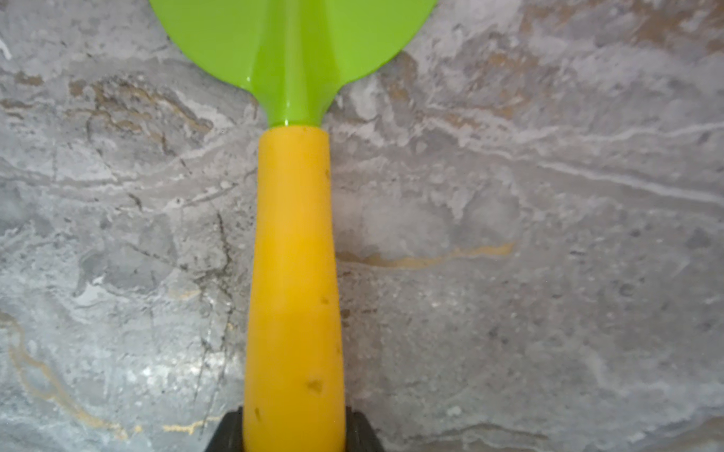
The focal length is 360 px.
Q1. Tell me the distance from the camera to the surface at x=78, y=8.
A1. 8.4 cm

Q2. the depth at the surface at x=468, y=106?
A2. 9.7 cm

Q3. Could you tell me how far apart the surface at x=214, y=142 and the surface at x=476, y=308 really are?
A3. 8.4 cm

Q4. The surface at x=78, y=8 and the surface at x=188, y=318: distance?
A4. 8.6 cm

